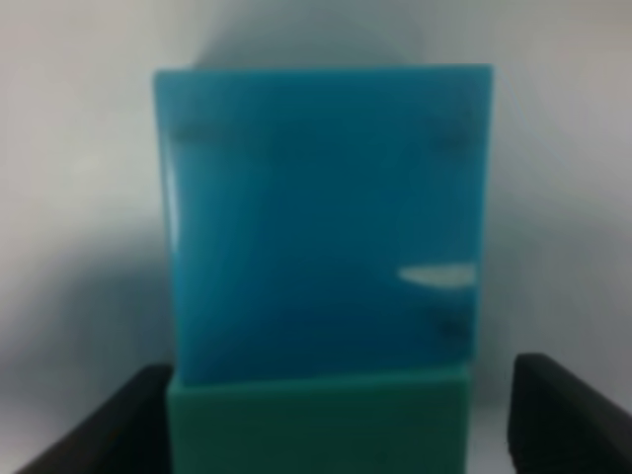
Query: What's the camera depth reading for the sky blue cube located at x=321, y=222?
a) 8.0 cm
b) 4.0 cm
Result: a
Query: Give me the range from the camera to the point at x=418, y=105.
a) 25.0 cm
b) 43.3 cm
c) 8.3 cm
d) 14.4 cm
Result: c
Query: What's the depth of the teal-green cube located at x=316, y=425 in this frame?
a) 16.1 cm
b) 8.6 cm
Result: b
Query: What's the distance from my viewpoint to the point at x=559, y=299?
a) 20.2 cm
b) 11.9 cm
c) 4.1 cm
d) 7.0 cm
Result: b
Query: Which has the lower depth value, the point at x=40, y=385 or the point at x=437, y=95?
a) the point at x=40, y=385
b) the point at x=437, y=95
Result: b
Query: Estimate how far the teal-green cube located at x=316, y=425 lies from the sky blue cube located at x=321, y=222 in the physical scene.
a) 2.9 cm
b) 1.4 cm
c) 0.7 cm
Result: a
